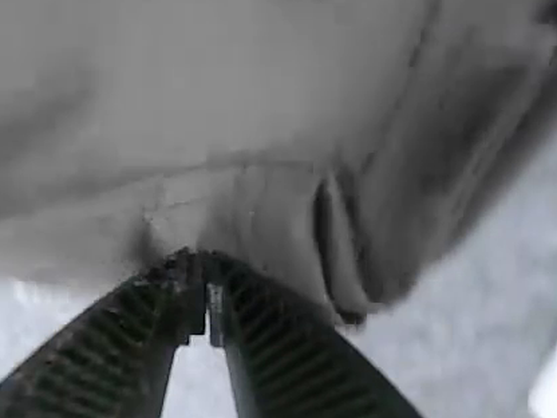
I'm trying to figure out how much farther back the point at 496,415 is than the point at 280,127. Any idea?
[A] 40 mm
[B] 71 mm
[B]
I'm trying to figure out how much farther back the point at 417,323 is than the point at 332,85. Any idea?
[A] 89 mm
[B] 50 mm
[C] 28 mm
[D] 158 mm
[B]
I'm trying to figure out how much farther back the point at 520,326 is than the point at 251,322. Any idea?
[A] 19 mm
[B] 29 mm
[C] 43 mm
[D] 65 mm
[D]
Distance of the dark shirt at 224,50 from the lens?
[A] 200 mm
[B] 127 mm
[B]
What depth does the camera see the point at 214,35 at?
[A] 125 mm
[B] 77 mm
[A]
